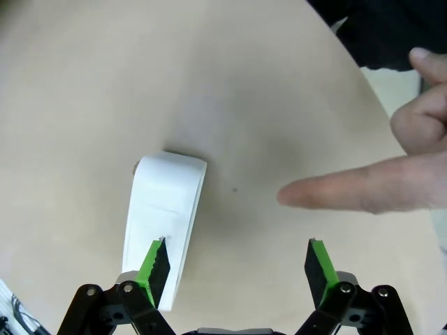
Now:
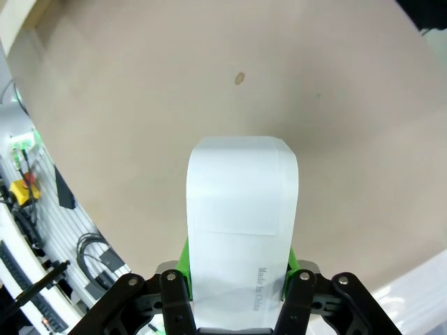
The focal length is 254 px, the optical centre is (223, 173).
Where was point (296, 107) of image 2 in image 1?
[206, 206]
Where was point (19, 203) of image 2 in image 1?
out of view
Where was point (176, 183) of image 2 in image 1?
[83, 278]
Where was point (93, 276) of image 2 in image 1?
[32, 330]
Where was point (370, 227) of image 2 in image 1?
[300, 318]
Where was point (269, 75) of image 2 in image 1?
hidden
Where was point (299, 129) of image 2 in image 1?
[210, 230]
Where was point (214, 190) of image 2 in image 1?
moved
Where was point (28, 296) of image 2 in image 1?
out of view
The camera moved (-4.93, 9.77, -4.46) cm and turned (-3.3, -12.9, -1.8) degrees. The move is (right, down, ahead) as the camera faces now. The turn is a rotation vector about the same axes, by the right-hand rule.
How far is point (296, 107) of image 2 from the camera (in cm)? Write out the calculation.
In image 1: (206, 206)
Lens distortion: small
Without the rotation = (206, 206) rotated by (3.3, 12.9, 1.8) degrees = (263, 192)
Disparity in y = 192 - 107 = 85 px
Pixels from centre = 192 - 173 = 19 px
Depth = (focal length * move down - pixels from centre * move ahead) / disparity = (254 * 9.77 - 19 * (-4.46)) / 85 = (2481.58 - (-84.74)) / 85 = 2566.32 / 85 = 30.2 cm
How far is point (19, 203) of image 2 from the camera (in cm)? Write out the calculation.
In image 1: out of view, so can't triangulate
Depth: about 58.8 cm
